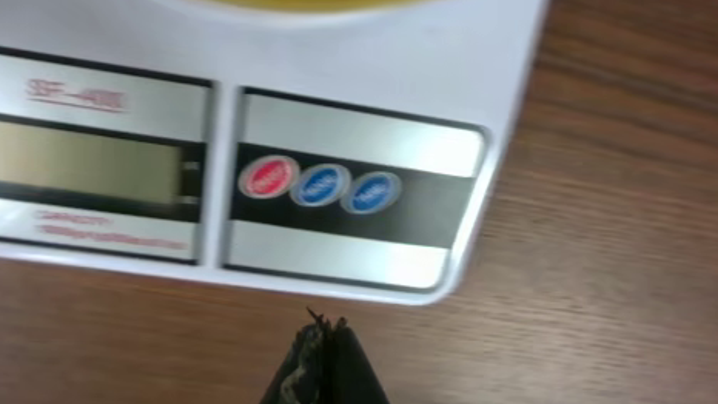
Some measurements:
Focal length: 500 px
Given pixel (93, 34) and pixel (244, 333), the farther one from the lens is pixel (244, 333).
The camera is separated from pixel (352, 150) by 135 mm.
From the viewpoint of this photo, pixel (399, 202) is 144 mm away.
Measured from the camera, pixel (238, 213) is 141 mm away.
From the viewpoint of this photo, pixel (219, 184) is 136 mm away.
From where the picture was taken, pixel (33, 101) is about 121 mm away.
